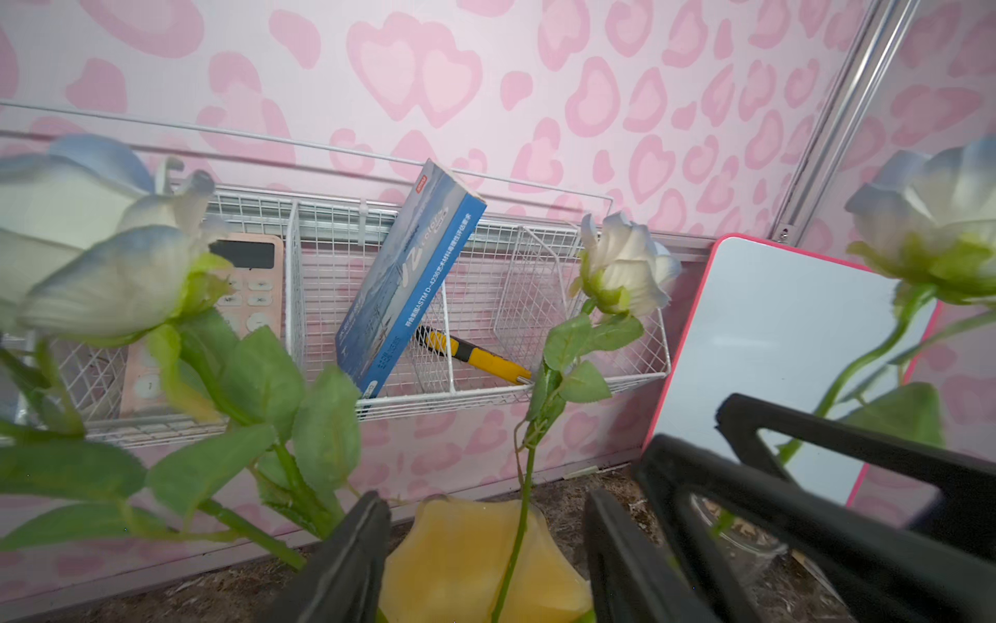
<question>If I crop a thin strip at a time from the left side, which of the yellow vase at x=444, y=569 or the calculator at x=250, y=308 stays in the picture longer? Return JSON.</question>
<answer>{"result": "the yellow vase"}</answer>
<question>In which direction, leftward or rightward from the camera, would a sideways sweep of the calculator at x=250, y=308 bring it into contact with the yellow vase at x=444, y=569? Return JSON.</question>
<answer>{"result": "rightward"}</answer>
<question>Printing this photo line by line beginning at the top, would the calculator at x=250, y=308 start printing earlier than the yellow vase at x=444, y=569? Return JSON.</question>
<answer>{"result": "yes"}</answer>
